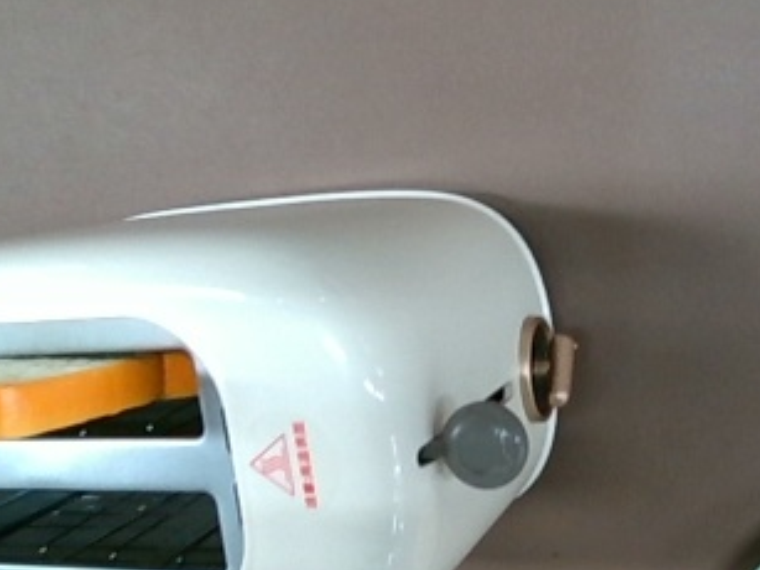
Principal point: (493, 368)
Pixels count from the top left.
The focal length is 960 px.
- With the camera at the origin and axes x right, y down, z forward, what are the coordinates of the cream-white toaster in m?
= (-0.089, 0.017, 0.279)
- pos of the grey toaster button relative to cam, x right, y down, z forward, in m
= (-0.003, 0.020, 0.256)
